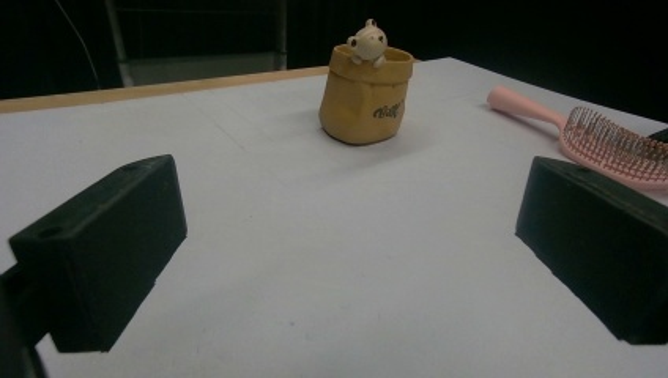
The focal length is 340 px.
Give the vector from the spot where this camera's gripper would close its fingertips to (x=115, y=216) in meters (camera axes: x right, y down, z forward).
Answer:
(-0.046, 0.010, -0.044)

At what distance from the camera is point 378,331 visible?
0.164 metres

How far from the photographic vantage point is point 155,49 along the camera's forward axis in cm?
152.3

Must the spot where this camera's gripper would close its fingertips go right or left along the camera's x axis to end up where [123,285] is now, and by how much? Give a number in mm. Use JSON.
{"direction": "left", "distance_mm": 45}

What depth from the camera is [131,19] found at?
4.637 feet

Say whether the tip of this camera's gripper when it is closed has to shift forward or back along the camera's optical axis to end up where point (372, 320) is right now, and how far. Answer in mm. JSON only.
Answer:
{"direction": "forward", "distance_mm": 61}

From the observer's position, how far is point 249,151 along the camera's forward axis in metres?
0.296

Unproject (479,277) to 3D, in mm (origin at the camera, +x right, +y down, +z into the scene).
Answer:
(85, 52, 200)

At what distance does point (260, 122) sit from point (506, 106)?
300mm

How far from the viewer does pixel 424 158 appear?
1.050 feet

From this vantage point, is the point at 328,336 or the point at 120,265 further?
the point at 328,336

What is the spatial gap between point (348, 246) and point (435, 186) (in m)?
0.108

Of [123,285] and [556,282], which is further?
[556,282]

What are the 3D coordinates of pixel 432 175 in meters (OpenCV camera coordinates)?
(0.084, -0.012, 0.294)

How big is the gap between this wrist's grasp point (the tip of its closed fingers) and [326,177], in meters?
0.168

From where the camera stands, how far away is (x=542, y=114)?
0.391 metres

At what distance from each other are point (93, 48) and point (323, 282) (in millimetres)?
1638

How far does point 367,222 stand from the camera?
0.232 m

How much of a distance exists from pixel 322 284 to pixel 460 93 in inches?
16.36

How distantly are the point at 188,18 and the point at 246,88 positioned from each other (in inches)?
55.13

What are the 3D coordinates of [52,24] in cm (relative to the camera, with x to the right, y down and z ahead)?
(-104.6, -61.4, 126.1)

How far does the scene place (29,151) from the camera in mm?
259

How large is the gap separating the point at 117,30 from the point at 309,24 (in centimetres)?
91.8

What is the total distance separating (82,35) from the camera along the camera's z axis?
1.322 metres

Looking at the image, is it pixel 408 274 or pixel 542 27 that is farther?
pixel 542 27

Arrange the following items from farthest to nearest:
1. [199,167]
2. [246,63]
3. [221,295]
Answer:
[246,63] → [199,167] → [221,295]

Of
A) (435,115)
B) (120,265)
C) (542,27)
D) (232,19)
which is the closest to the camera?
(120,265)
